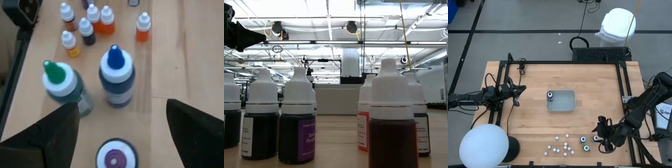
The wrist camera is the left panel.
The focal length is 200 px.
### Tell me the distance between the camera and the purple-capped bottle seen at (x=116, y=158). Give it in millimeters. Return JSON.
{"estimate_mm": 132}

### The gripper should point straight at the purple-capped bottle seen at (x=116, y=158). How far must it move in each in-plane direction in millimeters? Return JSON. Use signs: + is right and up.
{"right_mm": -2, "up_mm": -45}

